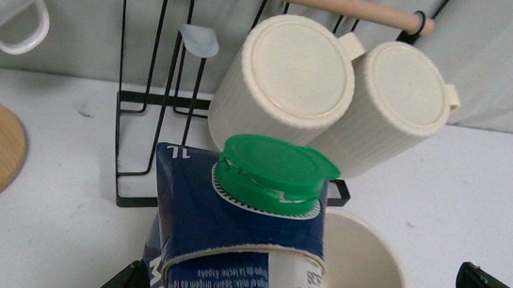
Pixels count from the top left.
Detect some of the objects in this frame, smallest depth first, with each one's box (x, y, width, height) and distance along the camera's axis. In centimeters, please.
- white mug: [208, 15, 155, 135], 21.8 cm
- white mug: [308, 42, 152, 137], 24.9 cm

